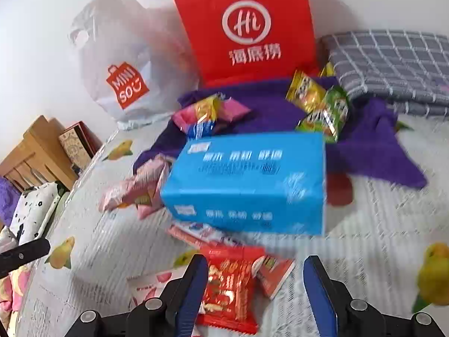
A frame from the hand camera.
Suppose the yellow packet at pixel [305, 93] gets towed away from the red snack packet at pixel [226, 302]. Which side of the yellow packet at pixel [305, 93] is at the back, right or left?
Left

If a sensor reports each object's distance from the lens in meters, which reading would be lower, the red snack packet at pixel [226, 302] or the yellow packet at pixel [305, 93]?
The red snack packet

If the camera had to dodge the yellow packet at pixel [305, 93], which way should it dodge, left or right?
Left

